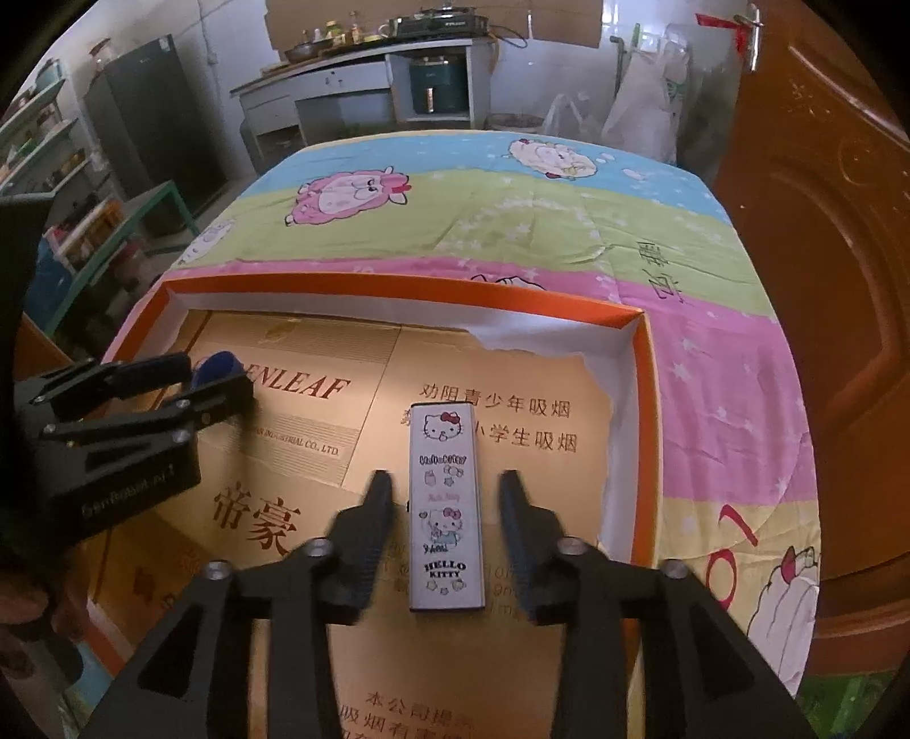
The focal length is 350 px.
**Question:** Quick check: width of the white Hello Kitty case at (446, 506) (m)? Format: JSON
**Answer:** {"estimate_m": 0.024}

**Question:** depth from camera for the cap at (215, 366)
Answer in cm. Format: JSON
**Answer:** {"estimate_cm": 15.8}

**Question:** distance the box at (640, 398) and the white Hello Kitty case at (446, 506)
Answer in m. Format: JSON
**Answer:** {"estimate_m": 0.082}

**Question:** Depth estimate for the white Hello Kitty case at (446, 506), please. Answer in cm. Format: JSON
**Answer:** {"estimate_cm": 11.4}

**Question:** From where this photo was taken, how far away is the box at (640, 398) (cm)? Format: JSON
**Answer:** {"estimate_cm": 12.1}

